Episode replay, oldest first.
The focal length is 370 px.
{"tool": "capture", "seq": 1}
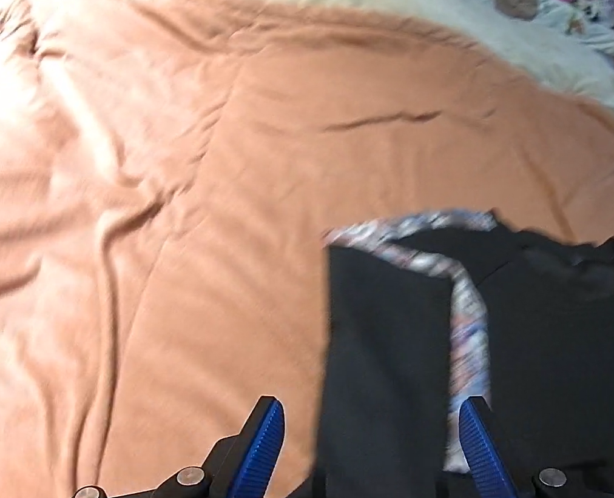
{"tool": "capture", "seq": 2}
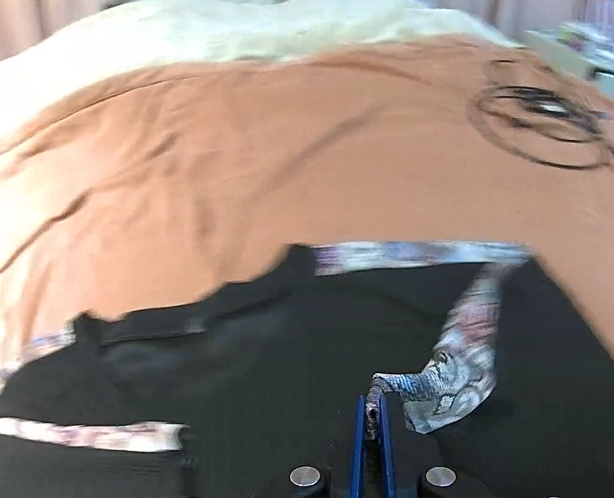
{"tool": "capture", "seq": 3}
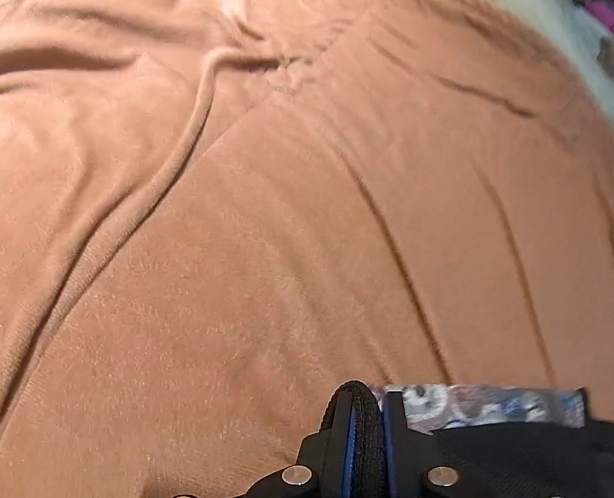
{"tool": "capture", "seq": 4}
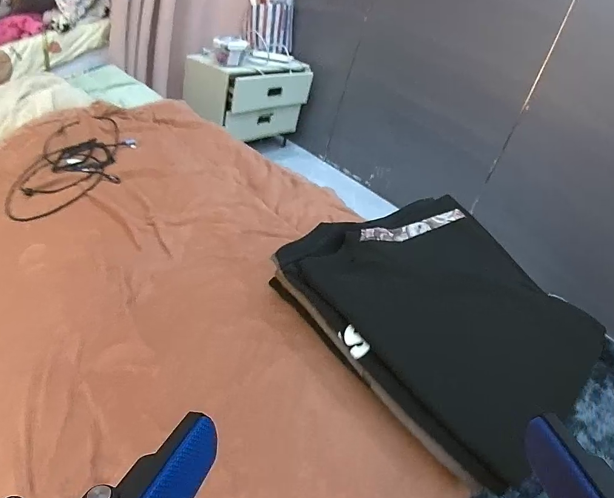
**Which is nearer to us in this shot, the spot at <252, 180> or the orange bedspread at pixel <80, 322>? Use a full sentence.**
For the spot at <252, 180> versus the orange bedspread at pixel <80, 322>, closer to the camera is the orange bedspread at pixel <80, 322>.

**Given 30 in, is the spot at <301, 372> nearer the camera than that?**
Yes.

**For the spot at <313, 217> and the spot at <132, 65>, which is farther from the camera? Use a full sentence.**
Seen from the camera, of the spot at <313, 217> and the spot at <132, 65> the further one is the spot at <132, 65>.

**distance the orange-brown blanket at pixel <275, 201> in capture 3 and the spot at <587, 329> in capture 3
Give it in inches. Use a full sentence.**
The segment joining the orange-brown blanket at pixel <275, 201> in capture 3 and the spot at <587, 329> in capture 3 has a length of 10.6 in.

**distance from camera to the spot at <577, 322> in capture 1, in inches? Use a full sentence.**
From the lens, the spot at <577, 322> in capture 1 is about 10.1 in away.

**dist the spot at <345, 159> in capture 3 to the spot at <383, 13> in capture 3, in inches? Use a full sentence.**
The real-world distance between the spot at <345, 159> in capture 3 and the spot at <383, 13> in capture 3 is approximately 13.9 in.

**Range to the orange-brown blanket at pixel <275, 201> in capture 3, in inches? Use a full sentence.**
Measured from the camera, the orange-brown blanket at pixel <275, 201> in capture 3 is 8.6 in away.

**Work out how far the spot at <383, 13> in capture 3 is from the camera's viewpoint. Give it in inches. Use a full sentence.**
Along the camera's viewing axis, the spot at <383, 13> in capture 3 is 18.0 in out.

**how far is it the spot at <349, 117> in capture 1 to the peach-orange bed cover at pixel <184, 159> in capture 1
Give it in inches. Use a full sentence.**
distance from the spot at <349, 117> in capture 1 to the peach-orange bed cover at pixel <184, 159> in capture 1 is roughly 7.8 in

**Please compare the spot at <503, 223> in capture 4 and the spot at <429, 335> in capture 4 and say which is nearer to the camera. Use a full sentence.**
Between the spot at <503, 223> in capture 4 and the spot at <429, 335> in capture 4, the one more in the foreground is the spot at <429, 335> in capture 4.

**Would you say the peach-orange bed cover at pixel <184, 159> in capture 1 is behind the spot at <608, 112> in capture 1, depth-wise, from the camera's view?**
No.

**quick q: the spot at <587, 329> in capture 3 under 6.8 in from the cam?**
No.

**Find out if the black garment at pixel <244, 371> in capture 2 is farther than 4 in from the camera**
Yes.

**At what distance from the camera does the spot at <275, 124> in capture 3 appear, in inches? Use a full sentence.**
The spot at <275, 124> in capture 3 is at a depth of 10.2 in.

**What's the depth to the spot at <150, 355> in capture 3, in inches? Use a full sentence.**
The spot at <150, 355> in capture 3 appears at a camera distance of 5.8 in.

